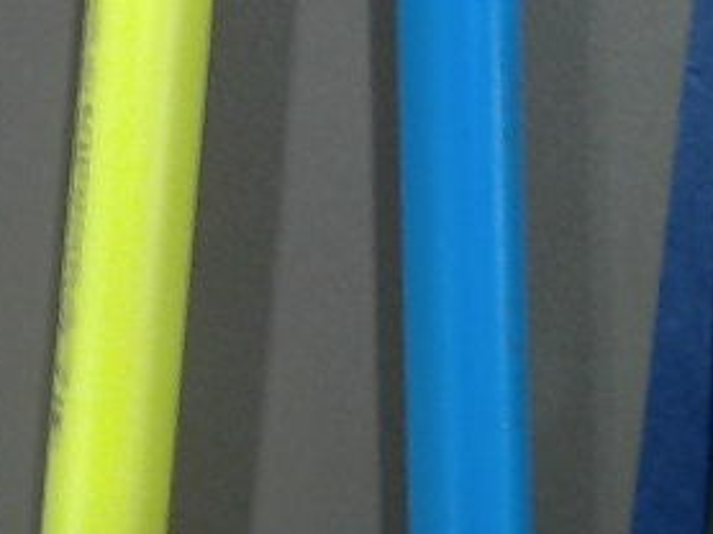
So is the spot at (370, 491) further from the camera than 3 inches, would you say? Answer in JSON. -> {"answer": true}
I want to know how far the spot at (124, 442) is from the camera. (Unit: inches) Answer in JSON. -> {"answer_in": 5.7}
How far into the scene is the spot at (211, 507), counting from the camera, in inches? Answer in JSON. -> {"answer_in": 6.3}
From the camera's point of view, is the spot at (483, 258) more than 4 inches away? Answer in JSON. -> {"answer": true}
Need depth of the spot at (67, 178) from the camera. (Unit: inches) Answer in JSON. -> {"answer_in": 6.1}
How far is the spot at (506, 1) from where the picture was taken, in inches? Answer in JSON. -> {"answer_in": 5.5}
